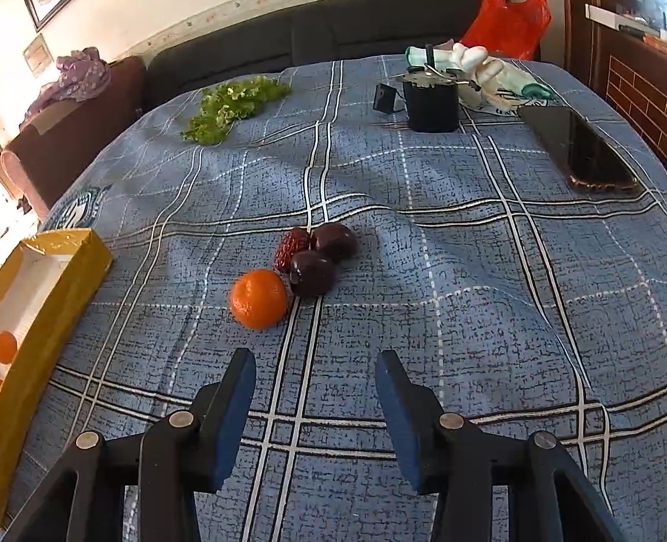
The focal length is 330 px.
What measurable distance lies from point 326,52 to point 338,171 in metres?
1.192

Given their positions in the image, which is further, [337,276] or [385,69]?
[385,69]

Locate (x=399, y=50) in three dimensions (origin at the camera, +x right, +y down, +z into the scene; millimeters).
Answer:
(283, -894, 1096)

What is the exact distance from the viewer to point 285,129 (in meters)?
0.350

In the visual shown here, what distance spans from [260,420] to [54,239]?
0.336m

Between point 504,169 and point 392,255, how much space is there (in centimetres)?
13.4

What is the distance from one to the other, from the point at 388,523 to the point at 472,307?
114 mm

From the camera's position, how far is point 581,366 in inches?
5.03

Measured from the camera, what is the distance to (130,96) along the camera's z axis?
1.281m

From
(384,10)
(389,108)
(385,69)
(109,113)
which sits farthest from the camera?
(109,113)

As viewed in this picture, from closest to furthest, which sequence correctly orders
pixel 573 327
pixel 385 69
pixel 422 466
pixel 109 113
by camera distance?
pixel 422 466 < pixel 573 327 < pixel 385 69 < pixel 109 113

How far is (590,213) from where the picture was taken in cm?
19.0

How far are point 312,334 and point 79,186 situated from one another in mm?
525

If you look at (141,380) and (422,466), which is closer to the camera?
(422,466)

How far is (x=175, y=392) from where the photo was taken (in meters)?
0.173

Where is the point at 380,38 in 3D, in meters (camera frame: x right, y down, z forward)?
(0.207, -0.949, 1.081)

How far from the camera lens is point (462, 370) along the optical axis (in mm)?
151

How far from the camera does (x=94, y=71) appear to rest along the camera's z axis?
0.955 metres

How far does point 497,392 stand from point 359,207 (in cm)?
14.8

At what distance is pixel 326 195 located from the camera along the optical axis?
0.241 metres

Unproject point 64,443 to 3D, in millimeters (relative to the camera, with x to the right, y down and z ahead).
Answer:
(-194, 127, 152)

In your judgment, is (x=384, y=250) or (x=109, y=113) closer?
(x=384, y=250)

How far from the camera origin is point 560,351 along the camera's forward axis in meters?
0.129
